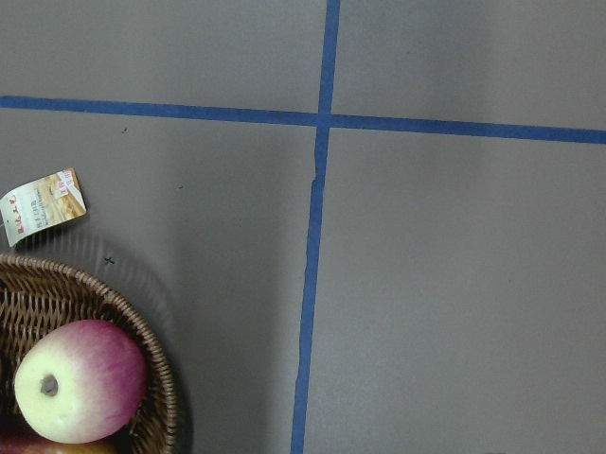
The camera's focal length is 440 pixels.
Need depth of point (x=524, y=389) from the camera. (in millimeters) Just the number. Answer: 334
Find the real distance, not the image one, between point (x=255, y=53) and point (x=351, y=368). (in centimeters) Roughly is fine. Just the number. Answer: 26
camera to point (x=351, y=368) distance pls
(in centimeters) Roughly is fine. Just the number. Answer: 34
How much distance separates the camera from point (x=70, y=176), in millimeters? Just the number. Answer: 355
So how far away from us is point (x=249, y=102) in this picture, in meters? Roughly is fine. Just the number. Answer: 0.34
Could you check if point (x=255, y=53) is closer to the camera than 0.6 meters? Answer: Yes.
